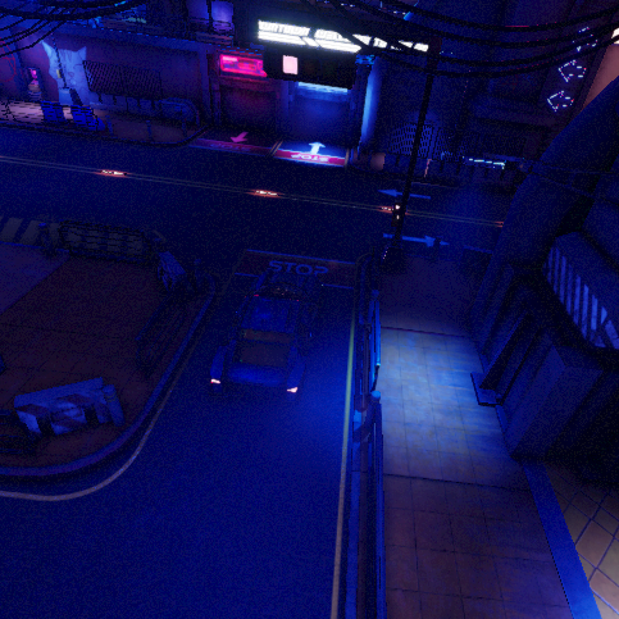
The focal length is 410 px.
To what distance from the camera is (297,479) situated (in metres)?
8.25

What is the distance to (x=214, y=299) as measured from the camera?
13.2 meters

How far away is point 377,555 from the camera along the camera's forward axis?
5.75m

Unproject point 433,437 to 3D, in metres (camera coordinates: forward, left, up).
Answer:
(8.98, -2.85, -2.92)

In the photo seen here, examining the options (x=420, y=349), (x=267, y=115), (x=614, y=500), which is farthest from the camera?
(x=267, y=115)

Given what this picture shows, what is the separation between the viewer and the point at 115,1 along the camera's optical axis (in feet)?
32.4

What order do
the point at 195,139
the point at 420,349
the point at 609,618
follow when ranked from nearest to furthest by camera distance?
the point at 609,618
the point at 420,349
the point at 195,139

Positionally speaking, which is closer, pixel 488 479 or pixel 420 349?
pixel 488 479

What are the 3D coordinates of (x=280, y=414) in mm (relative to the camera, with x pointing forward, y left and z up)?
(9587, 648, -2474)

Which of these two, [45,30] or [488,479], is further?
[45,30]

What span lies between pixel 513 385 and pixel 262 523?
6363mm

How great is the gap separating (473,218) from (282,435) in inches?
633

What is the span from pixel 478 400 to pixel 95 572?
852cm

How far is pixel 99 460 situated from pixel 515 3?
86.6 feet

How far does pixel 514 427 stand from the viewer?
8.62 meters

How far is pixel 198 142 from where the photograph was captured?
2667cm

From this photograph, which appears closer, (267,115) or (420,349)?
(420,349)

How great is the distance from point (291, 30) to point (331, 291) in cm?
753

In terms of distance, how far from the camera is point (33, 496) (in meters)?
7.83

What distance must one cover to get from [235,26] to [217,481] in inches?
1352

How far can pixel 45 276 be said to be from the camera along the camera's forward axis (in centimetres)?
1331

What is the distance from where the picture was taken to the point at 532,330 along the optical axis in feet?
28.0

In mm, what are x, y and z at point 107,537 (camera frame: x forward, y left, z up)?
(7263, 3450, -3949)
